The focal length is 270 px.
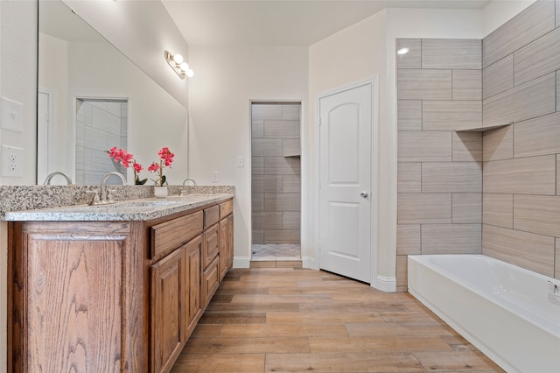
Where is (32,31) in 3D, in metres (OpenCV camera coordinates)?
(-1.02, -0.64, 1.12)

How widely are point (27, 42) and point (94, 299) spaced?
1.06 metres

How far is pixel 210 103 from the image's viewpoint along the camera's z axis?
3.04m

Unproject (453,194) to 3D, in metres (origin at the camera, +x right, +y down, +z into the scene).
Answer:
(1.54, 0.07, 2.40)

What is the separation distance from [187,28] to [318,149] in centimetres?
179

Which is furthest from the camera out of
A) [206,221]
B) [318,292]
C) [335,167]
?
[335,167]

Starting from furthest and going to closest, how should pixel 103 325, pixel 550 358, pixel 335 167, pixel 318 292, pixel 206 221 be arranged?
pixel 335 167 > pixel 318 292 > pixel 206 221 > pixel 550 358 > pixel 103 325

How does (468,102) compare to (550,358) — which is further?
(468,102)

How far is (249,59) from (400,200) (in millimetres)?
2193

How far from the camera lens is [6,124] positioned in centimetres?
100

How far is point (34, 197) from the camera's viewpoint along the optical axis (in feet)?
3.58

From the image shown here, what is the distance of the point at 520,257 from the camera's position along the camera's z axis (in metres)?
2.05

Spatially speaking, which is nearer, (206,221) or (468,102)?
(206,221)

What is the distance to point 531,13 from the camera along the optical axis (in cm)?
194

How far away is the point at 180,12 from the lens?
2451 millimetres

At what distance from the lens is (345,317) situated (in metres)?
1.91

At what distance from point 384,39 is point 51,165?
2578mm

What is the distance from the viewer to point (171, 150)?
253 cm

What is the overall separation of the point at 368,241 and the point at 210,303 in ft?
4.89

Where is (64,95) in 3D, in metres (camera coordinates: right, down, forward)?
(-1.03, -0.43, 1.29)

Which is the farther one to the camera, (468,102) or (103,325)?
(468,102)

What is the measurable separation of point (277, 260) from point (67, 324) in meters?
2.27

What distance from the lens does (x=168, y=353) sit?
119 cm
